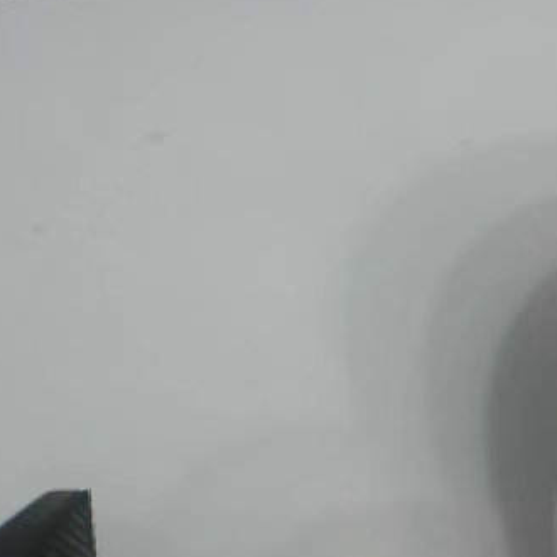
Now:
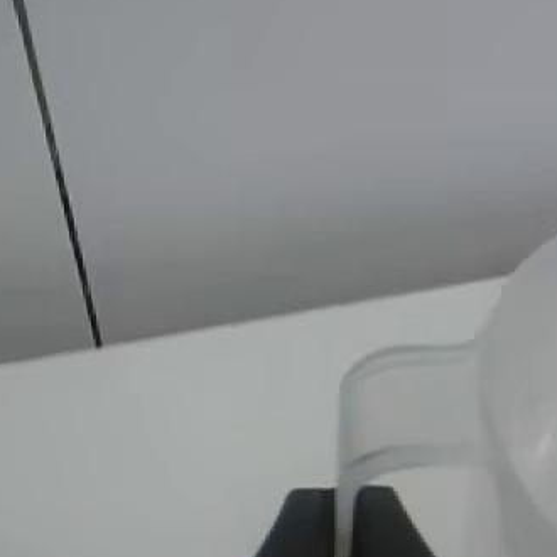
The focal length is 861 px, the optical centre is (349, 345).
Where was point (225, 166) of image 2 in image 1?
out of view
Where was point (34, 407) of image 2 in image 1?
out of view
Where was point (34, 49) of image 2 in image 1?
out of view
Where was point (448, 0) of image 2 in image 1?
out of view
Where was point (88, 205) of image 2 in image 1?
out of view
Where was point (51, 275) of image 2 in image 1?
out of view
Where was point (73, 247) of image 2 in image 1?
out of view
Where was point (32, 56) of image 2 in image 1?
out of view
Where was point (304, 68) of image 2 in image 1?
out of view
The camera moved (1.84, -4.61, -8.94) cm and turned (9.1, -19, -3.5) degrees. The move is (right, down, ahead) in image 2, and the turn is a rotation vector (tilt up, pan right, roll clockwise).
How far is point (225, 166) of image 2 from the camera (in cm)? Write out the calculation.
In image 1: out of view, so can't triangulate
Depth by eye: about 47.0 cm
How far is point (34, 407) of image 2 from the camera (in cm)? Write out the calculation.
In image 1: out of view, so can't triangulate
Depth by eye: about 38.1 cm
